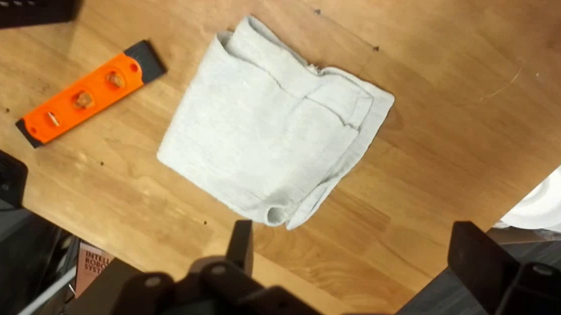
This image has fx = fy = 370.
How wide must the gripper open to fit around the towel at 278,119?
A: 0.202 m B: 0.375 m
Answer:
A: 0.202 m
